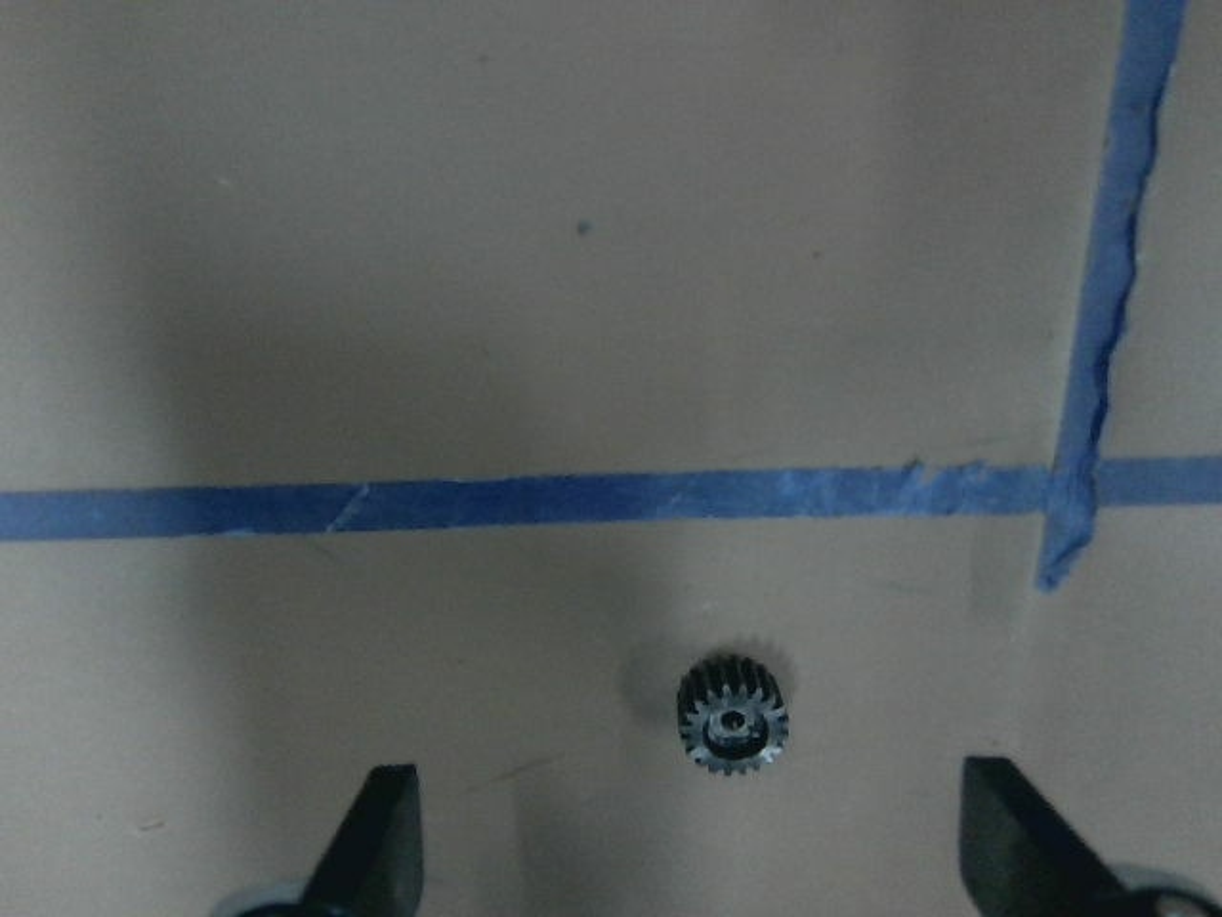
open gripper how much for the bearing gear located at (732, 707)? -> Probably around 2.2 cm.
